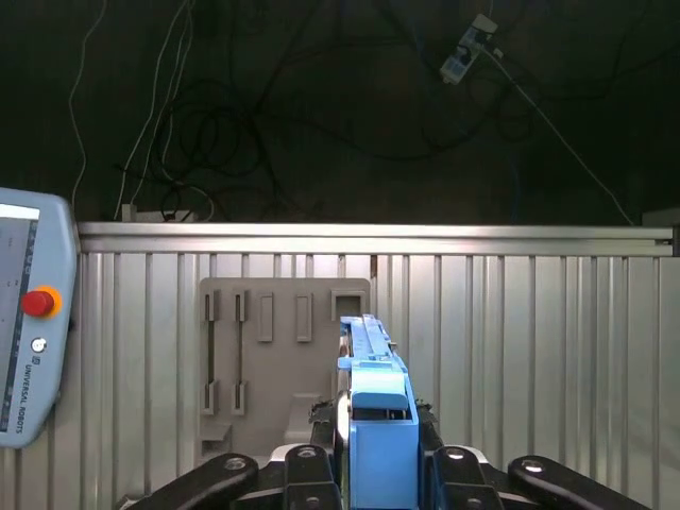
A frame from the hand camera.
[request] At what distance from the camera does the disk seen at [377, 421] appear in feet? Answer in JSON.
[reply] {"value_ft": 0.4}
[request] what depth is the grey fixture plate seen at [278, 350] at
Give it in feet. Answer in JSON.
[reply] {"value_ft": 1.7}
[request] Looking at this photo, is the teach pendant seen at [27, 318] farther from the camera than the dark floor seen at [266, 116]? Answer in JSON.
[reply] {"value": false}
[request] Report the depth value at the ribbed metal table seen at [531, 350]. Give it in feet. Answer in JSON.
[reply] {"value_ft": 1.7}
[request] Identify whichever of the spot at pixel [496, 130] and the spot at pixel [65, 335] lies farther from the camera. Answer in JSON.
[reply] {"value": "spot at pixel [496, 130]"}
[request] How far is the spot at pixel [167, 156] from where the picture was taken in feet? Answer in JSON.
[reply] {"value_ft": 4.5}
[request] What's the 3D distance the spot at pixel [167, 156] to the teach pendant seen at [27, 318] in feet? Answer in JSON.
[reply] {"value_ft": 3.3}
